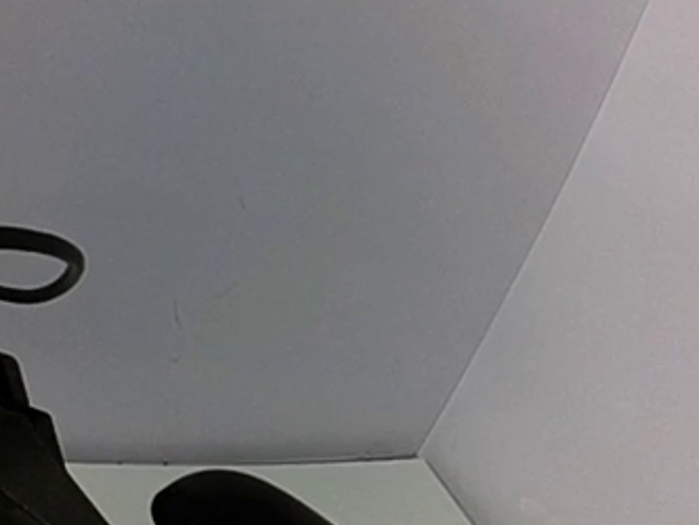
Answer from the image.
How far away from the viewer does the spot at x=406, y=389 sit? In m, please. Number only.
0.783

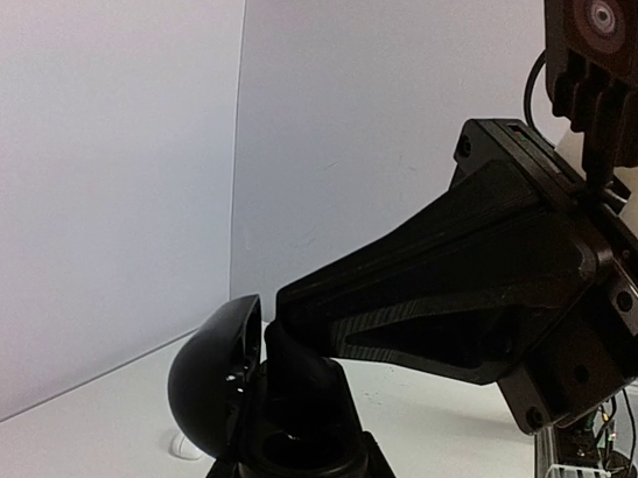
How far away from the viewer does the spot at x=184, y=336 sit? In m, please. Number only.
0.817

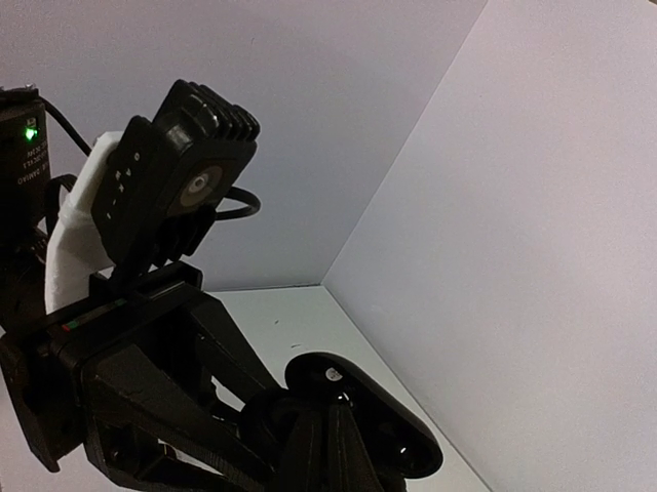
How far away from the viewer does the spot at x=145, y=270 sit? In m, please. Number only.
0.101

